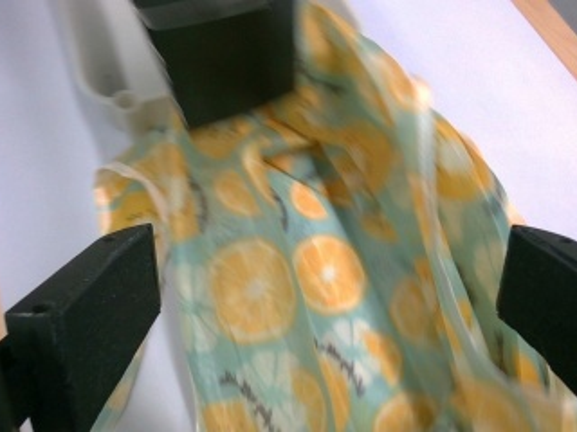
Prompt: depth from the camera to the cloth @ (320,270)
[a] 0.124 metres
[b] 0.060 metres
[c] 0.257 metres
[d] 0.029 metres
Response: [c] 0.257 metres

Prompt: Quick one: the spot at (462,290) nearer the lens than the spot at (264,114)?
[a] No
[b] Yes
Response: [b] Yes

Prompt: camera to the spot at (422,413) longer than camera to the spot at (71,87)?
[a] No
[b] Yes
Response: [a] No

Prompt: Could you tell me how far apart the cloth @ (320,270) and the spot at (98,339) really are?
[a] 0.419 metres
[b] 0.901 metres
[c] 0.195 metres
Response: [c] 0.195 metres

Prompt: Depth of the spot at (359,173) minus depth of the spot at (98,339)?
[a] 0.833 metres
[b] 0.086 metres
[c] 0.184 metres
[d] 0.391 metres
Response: [c] 0.184 metres

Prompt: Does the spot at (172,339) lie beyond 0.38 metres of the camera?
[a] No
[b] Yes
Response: [a] No

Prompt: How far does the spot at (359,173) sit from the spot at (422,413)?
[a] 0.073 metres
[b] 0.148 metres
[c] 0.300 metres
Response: [b] 0.148 metres

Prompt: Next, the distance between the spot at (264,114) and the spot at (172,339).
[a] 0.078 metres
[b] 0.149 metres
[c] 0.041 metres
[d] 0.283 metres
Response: [b] 0.149 metres

